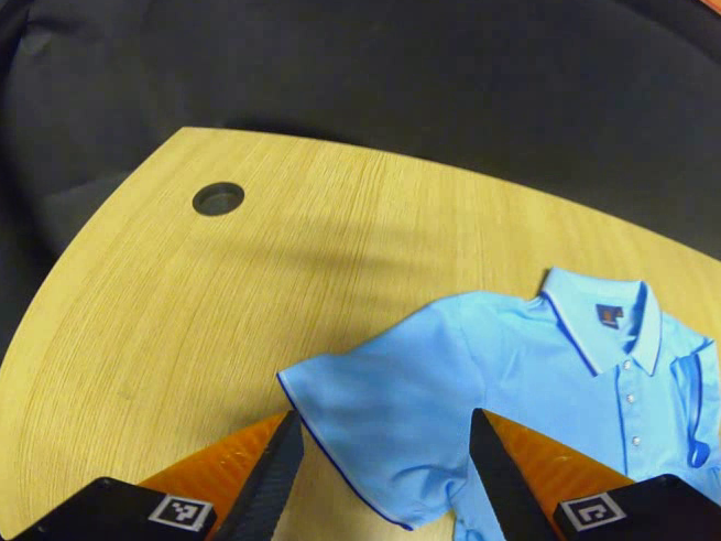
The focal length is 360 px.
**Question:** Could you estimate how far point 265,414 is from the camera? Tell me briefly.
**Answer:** 0.216 meters.

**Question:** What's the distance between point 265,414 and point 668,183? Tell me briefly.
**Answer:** Somewhere around 0.531 meters.

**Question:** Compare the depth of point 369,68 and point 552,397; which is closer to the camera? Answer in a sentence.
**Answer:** Point 552,397 is the nearer one.

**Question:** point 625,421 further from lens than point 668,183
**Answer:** nope

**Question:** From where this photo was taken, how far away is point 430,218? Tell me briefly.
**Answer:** 0.351 meters.

